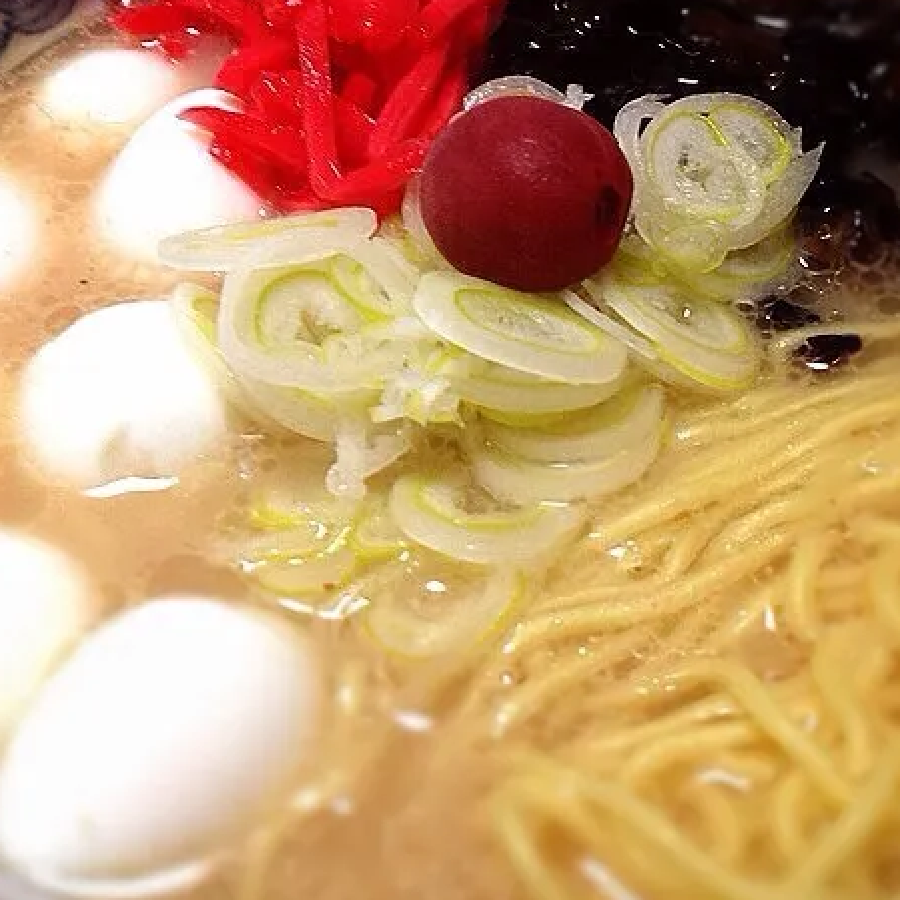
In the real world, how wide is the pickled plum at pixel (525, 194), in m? 0.022 m
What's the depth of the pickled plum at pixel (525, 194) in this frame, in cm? 22.6 cm
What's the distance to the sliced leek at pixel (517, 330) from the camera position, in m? 0.228 m
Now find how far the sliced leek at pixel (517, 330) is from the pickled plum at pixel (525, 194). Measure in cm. 1.4 cm
